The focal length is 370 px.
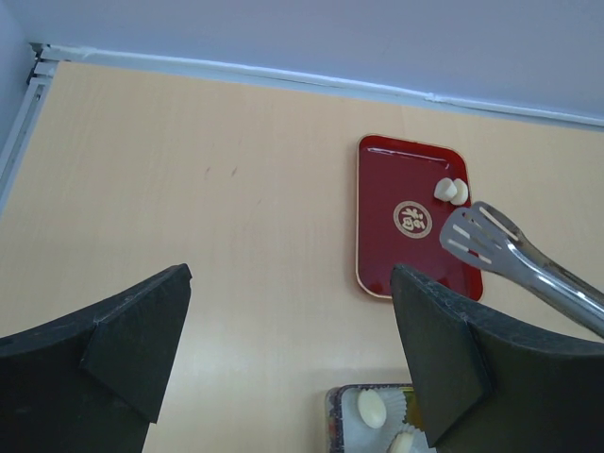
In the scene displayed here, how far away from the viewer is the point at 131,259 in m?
0.411

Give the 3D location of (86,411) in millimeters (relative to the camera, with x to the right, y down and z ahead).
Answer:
(-48, 39, 80)

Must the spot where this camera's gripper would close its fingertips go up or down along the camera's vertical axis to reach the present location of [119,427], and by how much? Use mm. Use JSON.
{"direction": "down", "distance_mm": 34}

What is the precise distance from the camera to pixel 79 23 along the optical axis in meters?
0.508

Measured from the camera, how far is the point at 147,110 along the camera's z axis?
49.8 centimetres

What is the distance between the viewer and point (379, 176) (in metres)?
0.522

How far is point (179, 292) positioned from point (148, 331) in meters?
0.029

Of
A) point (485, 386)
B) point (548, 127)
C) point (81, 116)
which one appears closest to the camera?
point (485, 386)

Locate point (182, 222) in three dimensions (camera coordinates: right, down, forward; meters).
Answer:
(-0.146, -0.011, 0.441)

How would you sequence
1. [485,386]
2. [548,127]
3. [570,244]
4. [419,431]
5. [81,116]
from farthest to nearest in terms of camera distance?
[548,127], [570,244], [81,116], [419,431], [485,386]

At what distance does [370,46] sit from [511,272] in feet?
1.315

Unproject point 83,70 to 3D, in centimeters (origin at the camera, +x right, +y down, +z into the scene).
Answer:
(-30.8, -22.5, 50.8)

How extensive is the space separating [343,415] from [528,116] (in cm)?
62.3

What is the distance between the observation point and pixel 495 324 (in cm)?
8.4

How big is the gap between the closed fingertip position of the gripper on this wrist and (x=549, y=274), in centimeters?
25.0

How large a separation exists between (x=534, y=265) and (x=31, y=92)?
63.1cm

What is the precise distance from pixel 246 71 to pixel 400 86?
0.844 feet

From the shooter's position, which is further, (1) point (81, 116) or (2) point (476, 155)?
(2) point (476, 155)

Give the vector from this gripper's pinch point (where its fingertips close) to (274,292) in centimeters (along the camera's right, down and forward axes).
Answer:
(-2.9, 5.3, 27.7)

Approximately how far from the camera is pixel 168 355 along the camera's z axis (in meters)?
0.128

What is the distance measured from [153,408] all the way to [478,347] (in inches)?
3.84

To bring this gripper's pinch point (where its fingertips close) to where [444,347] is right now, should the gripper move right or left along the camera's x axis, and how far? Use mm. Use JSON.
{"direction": "right", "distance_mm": 43}

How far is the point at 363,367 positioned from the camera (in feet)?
1.344

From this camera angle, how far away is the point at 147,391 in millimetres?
110

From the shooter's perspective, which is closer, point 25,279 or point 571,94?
point 25,279

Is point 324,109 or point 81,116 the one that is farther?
point 324,109

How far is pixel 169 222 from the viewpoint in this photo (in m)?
0.437
